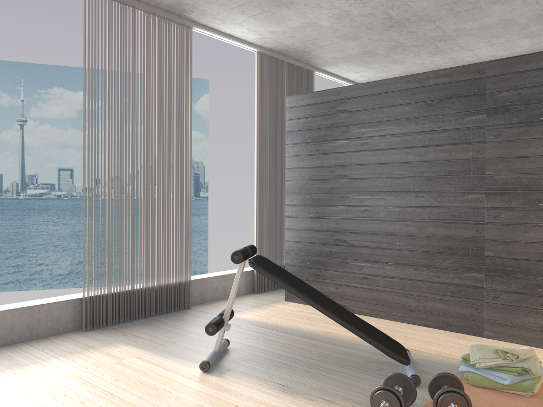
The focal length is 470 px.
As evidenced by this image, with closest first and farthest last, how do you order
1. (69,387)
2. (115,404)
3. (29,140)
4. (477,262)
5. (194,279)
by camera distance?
(115,404) < (69,387) < (477,262) < (194,279) < (29,140)

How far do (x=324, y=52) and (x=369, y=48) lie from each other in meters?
0.50

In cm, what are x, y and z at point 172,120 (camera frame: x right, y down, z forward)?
(-94, -79, 443)

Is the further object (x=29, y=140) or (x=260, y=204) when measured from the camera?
(x=29, y=140)

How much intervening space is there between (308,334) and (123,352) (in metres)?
1.39

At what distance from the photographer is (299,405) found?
2434mm

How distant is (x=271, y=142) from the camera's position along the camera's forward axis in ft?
17.9

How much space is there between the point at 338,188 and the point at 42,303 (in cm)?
271

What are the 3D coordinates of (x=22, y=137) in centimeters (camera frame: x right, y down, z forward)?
(-1600, -423, 3016)

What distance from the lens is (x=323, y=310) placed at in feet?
9.27

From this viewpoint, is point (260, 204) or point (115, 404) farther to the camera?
point (260, 204)

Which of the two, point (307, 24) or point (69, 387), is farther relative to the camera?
point (307, 24)

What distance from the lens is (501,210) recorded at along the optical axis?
3560mm

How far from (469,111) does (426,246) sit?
1148mm

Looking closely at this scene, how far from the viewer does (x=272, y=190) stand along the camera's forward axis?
5.48 m

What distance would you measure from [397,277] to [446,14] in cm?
243

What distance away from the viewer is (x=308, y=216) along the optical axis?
4.73 meters

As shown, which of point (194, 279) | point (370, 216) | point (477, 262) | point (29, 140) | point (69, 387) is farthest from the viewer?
point (29, 140)

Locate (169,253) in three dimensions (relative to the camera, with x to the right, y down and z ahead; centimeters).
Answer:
(-96, 46, 440)

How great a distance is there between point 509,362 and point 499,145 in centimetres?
169

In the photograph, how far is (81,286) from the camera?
31435 millimetres

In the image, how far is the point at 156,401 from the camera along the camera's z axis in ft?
8.07

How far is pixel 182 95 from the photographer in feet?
14.6
